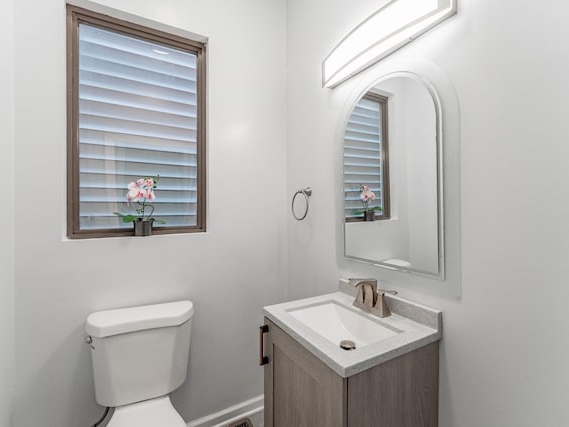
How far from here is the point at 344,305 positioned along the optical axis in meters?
1.22

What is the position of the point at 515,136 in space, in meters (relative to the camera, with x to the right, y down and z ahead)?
(0.64, -0.21, 0.77)

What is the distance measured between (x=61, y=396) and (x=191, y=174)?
120 centimetres

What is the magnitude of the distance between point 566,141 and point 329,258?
994 mm

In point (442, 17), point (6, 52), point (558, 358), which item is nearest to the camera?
point (558, 358)

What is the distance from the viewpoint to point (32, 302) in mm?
1168

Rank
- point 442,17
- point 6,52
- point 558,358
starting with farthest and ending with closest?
1. point 6,52
2. point 442,17
3. point 558,358

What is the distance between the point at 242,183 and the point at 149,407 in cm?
117

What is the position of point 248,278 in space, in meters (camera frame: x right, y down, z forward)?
(-0.22, 0.40, 1.67)

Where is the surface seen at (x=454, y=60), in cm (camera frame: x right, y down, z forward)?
(56, -50, 90)

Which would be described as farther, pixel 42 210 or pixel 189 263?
pixel 189 263

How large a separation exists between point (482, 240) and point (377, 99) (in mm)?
692

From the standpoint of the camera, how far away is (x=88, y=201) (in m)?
1.34

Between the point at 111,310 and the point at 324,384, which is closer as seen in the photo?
the point at 324,384

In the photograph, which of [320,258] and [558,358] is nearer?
[558,358]

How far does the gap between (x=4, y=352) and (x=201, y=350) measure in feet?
2.66

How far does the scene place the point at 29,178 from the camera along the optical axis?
116cm

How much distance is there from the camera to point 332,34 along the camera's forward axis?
140 centimetres

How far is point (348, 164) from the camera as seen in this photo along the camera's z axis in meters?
1.32

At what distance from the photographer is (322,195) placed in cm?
150

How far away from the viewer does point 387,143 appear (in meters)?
1.17

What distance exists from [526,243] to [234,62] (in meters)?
1.61

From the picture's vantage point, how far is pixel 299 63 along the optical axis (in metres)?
1.66
